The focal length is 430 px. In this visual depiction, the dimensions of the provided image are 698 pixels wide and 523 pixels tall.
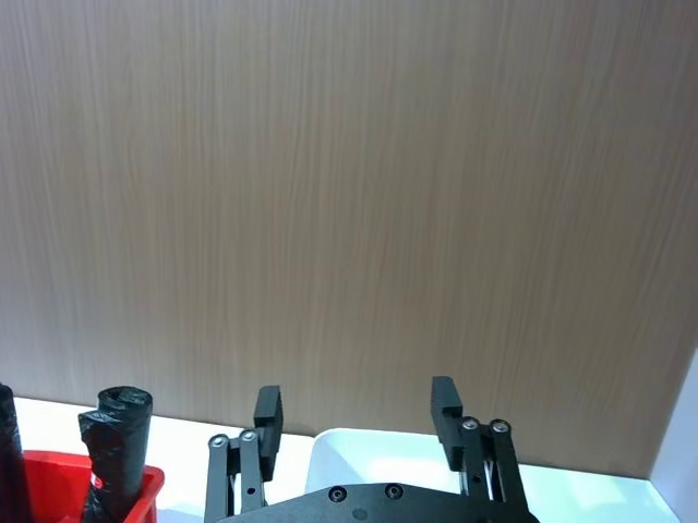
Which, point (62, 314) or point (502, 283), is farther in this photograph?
point (62, 314)

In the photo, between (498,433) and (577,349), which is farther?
(577,349)

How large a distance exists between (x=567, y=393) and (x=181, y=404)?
506 millimetres

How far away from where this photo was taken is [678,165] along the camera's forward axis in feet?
1.426

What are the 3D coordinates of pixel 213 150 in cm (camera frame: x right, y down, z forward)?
(-15.2, -12.6, 48.5)

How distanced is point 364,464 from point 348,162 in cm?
31.7

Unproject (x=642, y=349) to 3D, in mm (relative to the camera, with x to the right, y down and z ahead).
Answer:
(345, 102, 496)

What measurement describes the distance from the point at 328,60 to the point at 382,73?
5.7 centimetres

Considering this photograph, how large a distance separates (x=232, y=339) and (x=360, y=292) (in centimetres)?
17.9

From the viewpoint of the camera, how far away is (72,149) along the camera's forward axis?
50.4cm

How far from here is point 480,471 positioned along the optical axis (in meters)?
0.123

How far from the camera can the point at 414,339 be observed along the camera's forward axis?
1.722 ft

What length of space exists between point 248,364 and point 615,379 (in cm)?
45.5

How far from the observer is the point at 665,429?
0.523 m

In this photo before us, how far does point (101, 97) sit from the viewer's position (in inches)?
19.00

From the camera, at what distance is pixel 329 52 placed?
0.440m

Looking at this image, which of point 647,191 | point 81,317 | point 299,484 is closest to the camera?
point 647,191

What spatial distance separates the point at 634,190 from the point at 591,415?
11.01 inches

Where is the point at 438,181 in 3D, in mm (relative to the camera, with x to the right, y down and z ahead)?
(100, -88, 467)

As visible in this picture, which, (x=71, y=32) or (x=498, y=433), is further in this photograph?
(x=71, y=32)

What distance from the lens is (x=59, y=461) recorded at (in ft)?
1.359

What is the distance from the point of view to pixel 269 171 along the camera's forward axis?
485 mm

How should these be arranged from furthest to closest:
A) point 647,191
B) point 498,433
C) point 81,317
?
point 81,317, point 647,191, point 498,433
